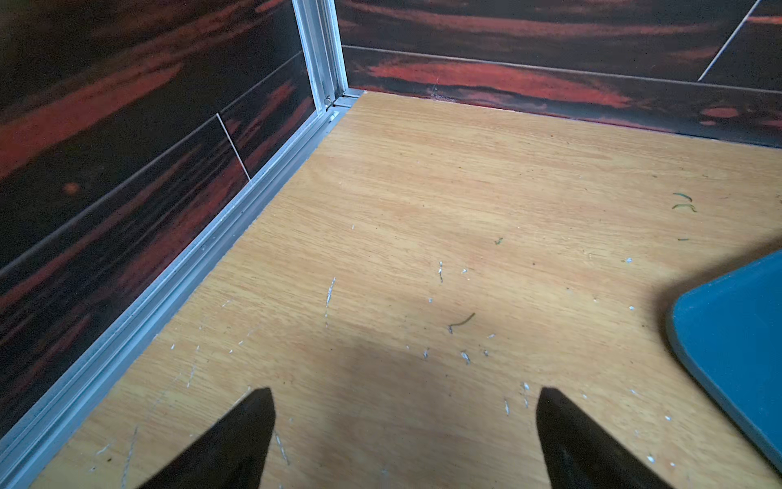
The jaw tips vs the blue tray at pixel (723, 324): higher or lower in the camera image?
Lower
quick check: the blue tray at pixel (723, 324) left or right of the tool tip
Right
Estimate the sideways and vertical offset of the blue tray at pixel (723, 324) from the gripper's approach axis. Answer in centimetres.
21.4cm right; 3.6cm down
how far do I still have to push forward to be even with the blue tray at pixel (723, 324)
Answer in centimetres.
7.8cm
